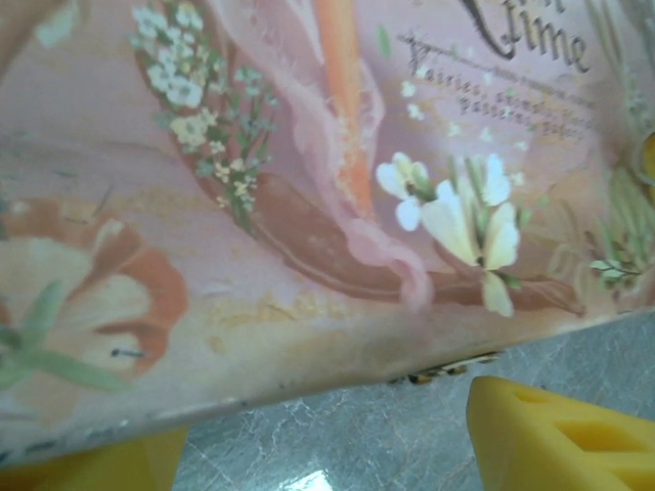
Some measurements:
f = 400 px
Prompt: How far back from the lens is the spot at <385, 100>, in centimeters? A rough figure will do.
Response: 7 cm or so.

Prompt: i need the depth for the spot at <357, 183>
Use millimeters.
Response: It's roughly 63 mm from the lens.

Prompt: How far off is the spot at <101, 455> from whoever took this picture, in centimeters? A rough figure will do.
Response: The depth is 6 cm.

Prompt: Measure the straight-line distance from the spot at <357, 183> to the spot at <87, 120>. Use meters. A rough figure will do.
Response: 0.04 m

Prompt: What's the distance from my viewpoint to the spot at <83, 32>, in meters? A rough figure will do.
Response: Estimated at 0.04 m.

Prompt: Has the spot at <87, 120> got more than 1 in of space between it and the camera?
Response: yes

